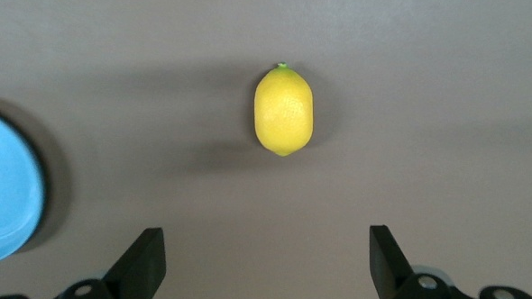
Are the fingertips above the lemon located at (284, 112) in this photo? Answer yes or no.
No.
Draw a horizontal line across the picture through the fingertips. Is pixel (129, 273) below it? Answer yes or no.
Yes.
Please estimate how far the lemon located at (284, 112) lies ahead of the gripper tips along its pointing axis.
169 millimeters.
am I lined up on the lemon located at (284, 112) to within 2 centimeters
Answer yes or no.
No.
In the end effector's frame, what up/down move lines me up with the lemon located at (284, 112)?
Up 33 millimeters.
